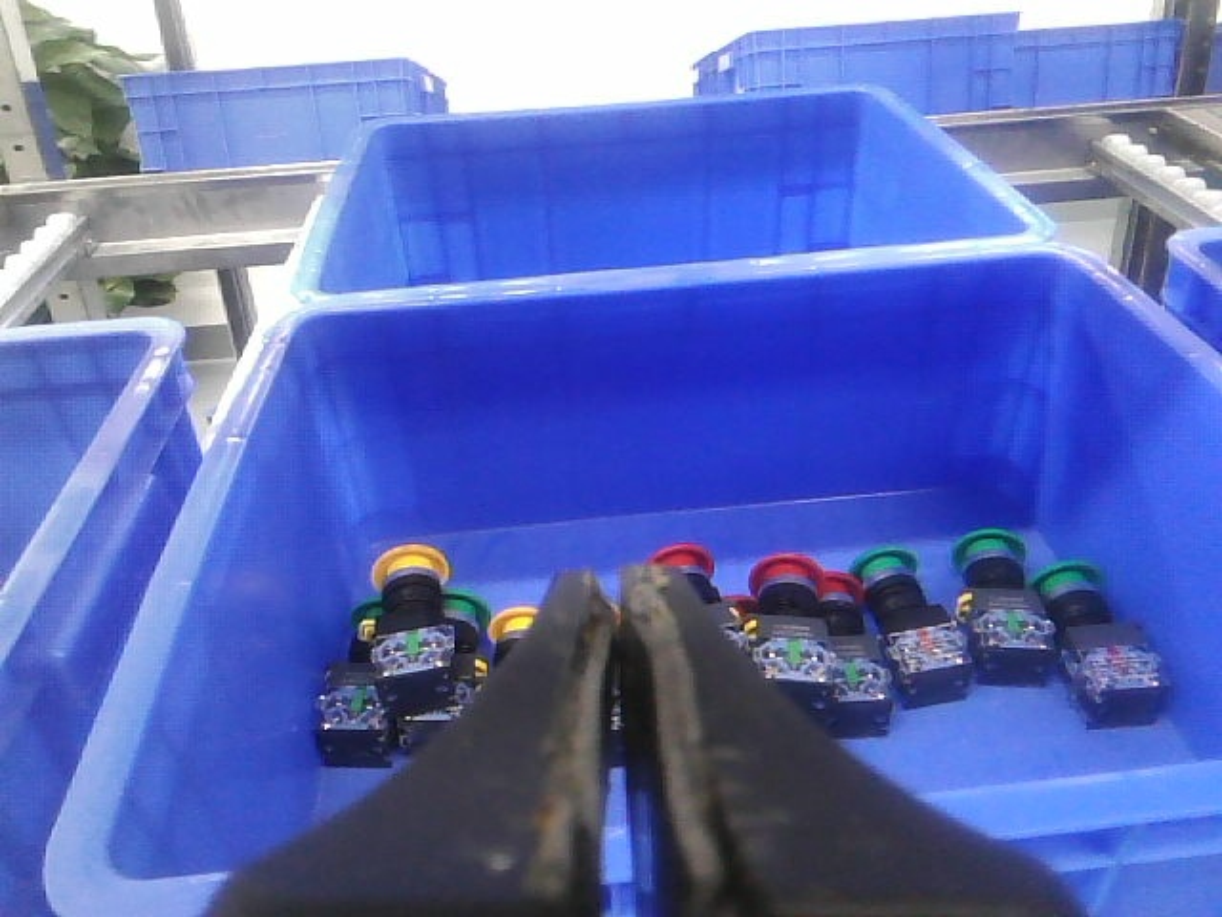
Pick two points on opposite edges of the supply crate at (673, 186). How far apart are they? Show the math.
Physical span ≈ 42.9 cm
Edges: (316, 217), (986, 168)
Apparent span = √((986 − 316)² + (217 − 168)²) = 672 px
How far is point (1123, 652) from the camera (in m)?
0.433
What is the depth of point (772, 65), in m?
1.468
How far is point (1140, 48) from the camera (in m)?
1.809
